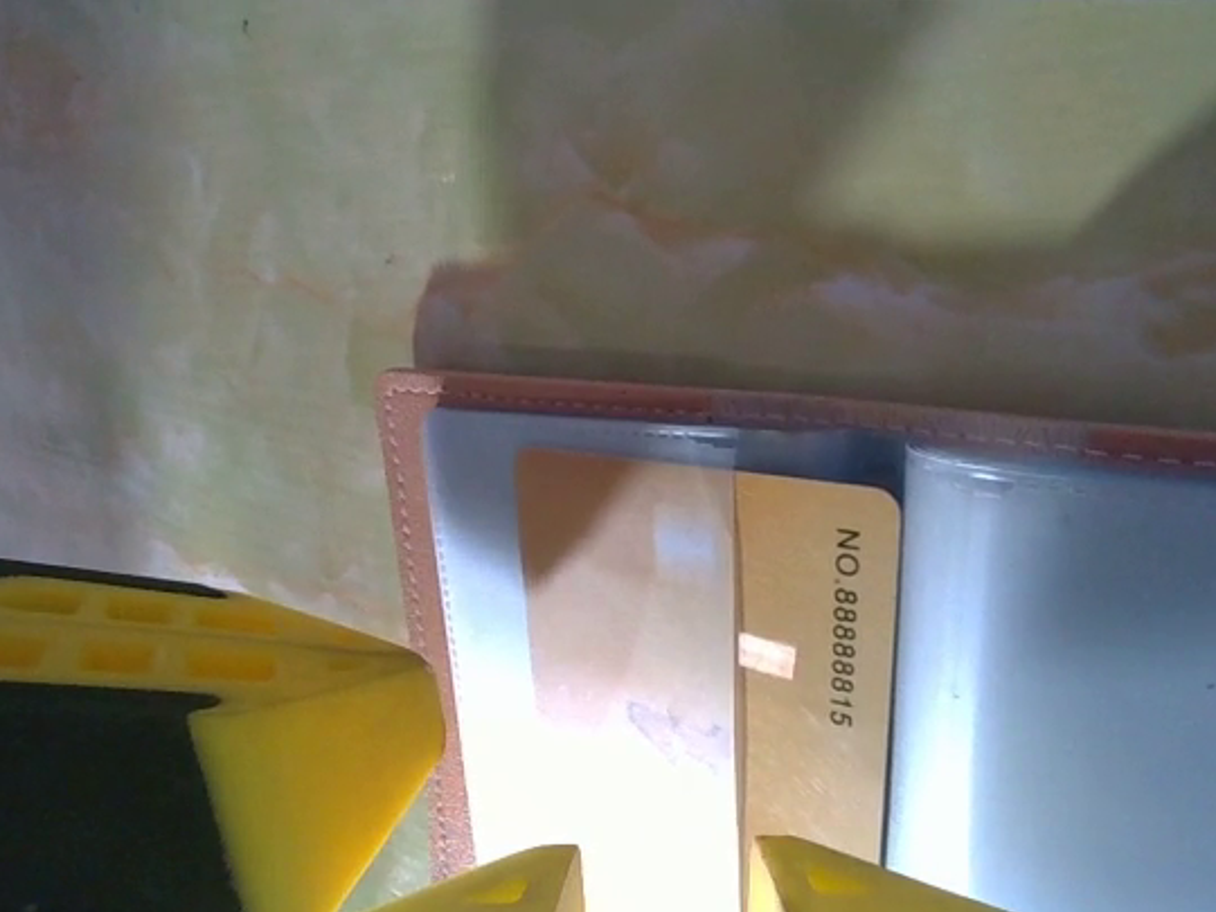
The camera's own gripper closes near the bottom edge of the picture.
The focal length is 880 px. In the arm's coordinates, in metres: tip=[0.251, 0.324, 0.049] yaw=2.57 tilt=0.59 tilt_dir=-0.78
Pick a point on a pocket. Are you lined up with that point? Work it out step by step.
Pocket: at (649, 663)
Going straight down, the gripper lands at: (780, 760)
Error right in the picture ≈ -0.020 m
Error up in the picture ≈ 0.009 m
Picture right, in the arm's axes = (cos(yaw), sin(yaw)) = (cos(2.57), sin(2.57)) = (-0.841, 0.541)
Picture up, in the arm's axes = (-sin(yaw), cos(yaw)) = (-0.541, -0.841)
Move = error right × picture right + error up × picture up = -0.020 × (-0.841, 0.541) + 0.009 × (-0.541, -0.841) = (0.012, -0.018) m
New position = tip + move = (0.251, 0.324) + (0.012, -0.018) = (0.263, 0.306) m
Length of the move = √(0.012² + (-0.018)²) = 0.022 m
Lined up (within 0.02 m)? 0.022 ≥ 0.02, so no
